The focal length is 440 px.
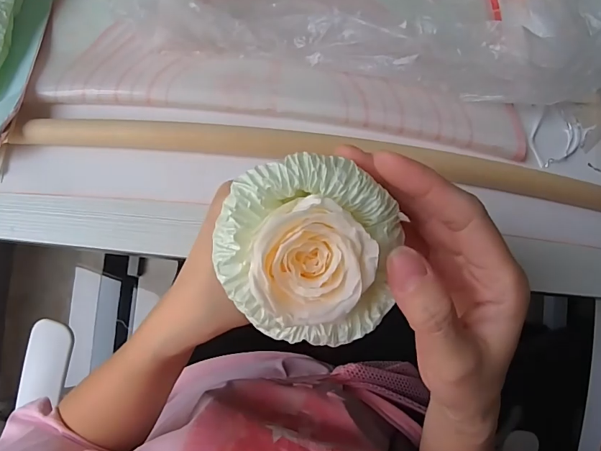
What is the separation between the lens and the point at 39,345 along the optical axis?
0.391 meters

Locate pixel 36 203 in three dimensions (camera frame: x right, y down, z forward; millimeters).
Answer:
(-186, -19, 276)

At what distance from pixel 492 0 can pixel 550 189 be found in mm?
191

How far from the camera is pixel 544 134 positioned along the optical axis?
1.060 ft

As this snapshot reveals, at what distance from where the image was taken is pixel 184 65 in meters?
0.304

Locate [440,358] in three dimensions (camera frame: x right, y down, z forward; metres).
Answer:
(0.057, 0.051, 0.164)

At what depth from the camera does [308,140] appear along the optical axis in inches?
11.55

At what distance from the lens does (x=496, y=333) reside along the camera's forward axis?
0.171 m

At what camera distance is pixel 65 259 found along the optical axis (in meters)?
1.042

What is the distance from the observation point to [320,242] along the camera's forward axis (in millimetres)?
158

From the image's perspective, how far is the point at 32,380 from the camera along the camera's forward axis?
0.381 metres

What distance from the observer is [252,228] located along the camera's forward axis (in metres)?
0.155

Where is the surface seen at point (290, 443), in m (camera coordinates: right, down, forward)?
(-0.003, 0.143, 0.268)
